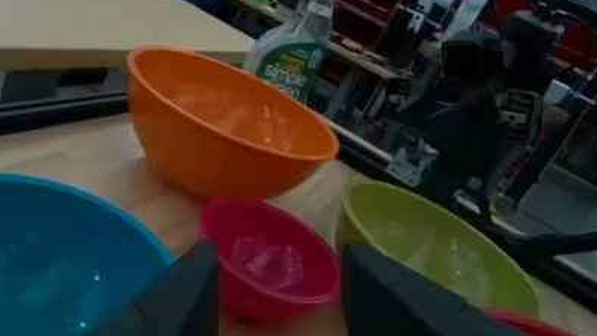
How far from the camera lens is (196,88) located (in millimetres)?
533

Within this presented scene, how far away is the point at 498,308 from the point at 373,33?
339.4 cm

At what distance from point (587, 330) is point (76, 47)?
2.374 ft

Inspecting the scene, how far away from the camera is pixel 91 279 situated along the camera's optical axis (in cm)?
26.3

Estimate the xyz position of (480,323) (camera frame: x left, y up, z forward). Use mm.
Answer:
(-26, -22, 71)

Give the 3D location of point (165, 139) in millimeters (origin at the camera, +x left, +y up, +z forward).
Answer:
(111, 24, 395)

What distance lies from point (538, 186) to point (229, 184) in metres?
4.578

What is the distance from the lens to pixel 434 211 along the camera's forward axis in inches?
20.64

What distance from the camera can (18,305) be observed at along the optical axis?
25.1 centimetres

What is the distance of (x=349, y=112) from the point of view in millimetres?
3562

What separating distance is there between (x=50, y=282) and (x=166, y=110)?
6.41 inches

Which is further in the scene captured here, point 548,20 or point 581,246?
point 581,246

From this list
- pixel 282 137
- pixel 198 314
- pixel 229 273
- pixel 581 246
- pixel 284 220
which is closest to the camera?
pixel 198 314

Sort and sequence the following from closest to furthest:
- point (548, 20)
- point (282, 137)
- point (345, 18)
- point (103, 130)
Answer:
point (103, 130)
point (282, 137)
point (548, 20)
point (345, 18)

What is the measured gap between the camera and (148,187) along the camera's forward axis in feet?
1.436

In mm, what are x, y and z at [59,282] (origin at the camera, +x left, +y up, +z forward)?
(136, -65, 262)

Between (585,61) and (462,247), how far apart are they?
4.124 metres

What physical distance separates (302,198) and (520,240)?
0.373 m

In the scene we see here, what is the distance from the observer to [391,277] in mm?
87

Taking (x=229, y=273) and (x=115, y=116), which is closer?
(x=229, y=273)

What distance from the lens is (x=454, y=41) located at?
0.591 m

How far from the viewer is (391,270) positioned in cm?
9.2

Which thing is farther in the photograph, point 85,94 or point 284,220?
point 85,94
